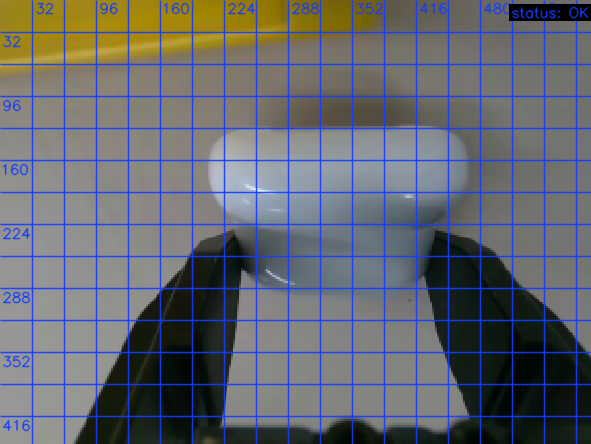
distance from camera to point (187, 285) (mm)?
72 millimetres
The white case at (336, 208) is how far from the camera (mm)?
77 millimetres
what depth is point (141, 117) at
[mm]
97 millimetres
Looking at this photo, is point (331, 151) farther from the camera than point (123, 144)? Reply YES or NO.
NO
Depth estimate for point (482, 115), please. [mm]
90 millimetres
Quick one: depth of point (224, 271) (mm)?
81 millimetres
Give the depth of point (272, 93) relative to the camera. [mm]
91 millimetres
